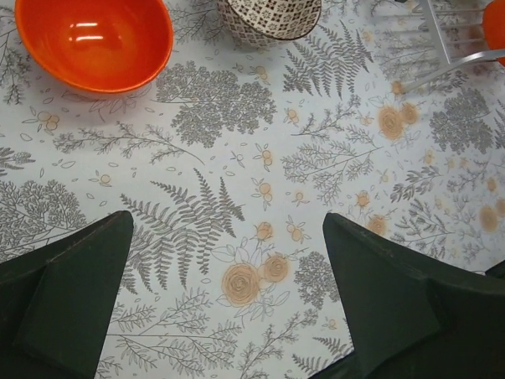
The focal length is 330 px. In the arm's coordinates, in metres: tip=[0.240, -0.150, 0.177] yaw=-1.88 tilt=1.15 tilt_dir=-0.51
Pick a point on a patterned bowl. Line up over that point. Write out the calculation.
Patterned bowl: at (265, 10)
Where the gripper would land: (156, 237)
Offset right in the picture ≈ 0.103 m
Offset up in the picture ≈ 0.251 m
Picture right, in the arm's axes = (cos(yaw), sin(yaw)) = (cos(-1.88), sin(-1.88)) = (-0.304, -0.953)
Picture up, in the arm's axes = (-sin(yaw), cos(yaw)) = (0.953, -0.304)
Move = offset right × picture right + offset up × picture up = 0.103 × (-0.304, -0.953) + 0.251 × (0.953, -0.304) = (0.208, -0.174) m
Goal = tip + move = (0.240, -0.150) + (0.208, -0.174) = (0.448, -0.324) m
Distance to move = √(0.208² + (-0.174)²) = 0.271 m
Lined up to begin with (within 0.02 m)? 0.271 ≥ 0.02, so no
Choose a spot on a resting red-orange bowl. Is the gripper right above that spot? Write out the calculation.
Resting red-orange bowl: at (98, 31)
Where the gripper would land: (156, 237)
Offset right in the picture ≈ -0.065 m
Offset up in the picture ≈ 0.171 m
Picture right, in the arm's axes = (cos(yaw), sin(yaw)) = (cos(-1.88), sin(-1.88)) = (-0.304, -0.953)
Picture up, in the arm's axes = (-sin(yaw), cos(yaw)) = (0.953, -0.304)
Move = offset right × picture right + offset up × picture up = -0.065 × (-0.304, -0.953) + 0.171 × (0.953, -0.304) = (0.183, 0.010) m
Goal = tip + move = (0.240, -0.150) + (0.183, 0.010) = (0.423, -0.140) m
Distance to move = √(0.183² + 0.010²) = 0.183 m
Lined up (within 0.02 m)? 0.183 ≥ 0.02, so no
